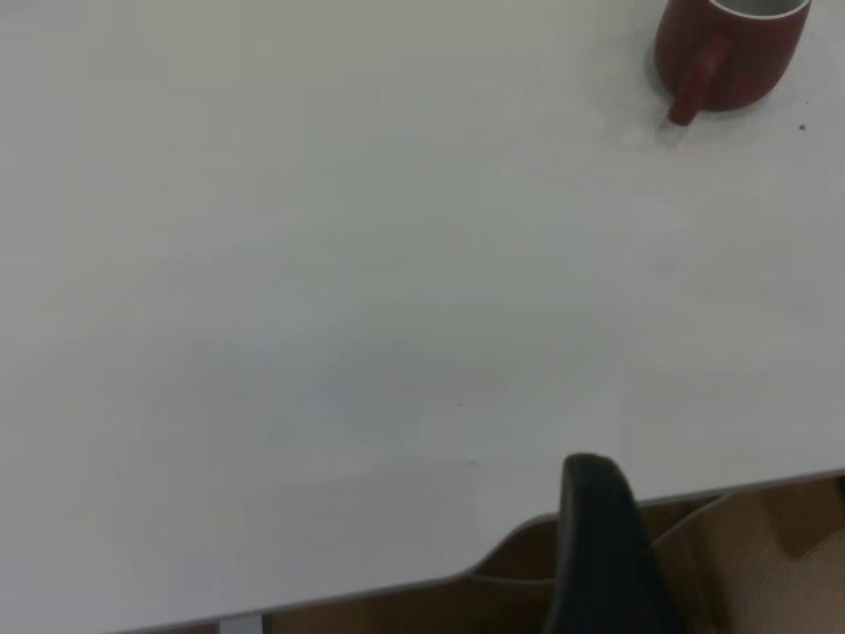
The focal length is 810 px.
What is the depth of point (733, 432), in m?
0.47
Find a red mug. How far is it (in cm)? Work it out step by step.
Pixel: (722, 52)
Endpoints: (655, 62), (788, 62)
Span in pixels = 788 − 655 = 133 px
Physical span ≈ 8.6 cm
Distance = focal length × physical span / span in pixels = 810 × 8.6 / 133 = 52.4 cm
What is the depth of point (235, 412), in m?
0.48
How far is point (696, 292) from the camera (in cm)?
51.4
